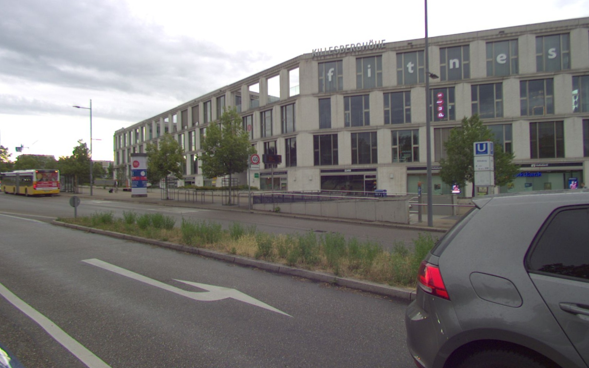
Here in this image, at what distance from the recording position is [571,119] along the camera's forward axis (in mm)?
33183

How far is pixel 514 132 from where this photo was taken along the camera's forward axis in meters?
34.6

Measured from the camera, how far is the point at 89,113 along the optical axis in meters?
39.0

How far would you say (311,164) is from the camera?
133ft

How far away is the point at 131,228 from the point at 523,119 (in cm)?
3595

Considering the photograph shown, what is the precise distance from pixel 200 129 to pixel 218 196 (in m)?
26.9

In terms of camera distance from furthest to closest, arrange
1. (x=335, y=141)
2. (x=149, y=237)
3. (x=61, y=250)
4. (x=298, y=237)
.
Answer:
(x=335, y=141) → (x=298, y=237) → (x=149, y=237) → (x=61, y=250)

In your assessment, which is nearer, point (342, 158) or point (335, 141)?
point (342, 158)

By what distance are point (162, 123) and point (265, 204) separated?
57288 millimetres

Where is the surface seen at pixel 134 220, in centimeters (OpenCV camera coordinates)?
(-545, 121, 1235)

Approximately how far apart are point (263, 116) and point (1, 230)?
123ft

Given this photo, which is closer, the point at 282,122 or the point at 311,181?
the point at 311,181

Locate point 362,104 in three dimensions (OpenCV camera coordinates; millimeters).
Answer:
(7318, -8336, 38922)

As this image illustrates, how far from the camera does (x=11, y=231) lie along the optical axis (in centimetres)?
1138

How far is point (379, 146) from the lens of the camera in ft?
125

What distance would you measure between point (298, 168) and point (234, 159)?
17048mm

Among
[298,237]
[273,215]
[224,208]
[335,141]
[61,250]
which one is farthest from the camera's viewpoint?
[335,141]

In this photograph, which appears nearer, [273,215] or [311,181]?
[273,215]

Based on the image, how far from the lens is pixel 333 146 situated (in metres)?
40.0

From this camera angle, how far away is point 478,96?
35.7 meters

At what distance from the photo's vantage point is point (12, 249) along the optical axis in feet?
26.9

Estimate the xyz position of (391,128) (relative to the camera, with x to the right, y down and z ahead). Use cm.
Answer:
(1006, -561, 3781)

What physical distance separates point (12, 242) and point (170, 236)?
3896 mm
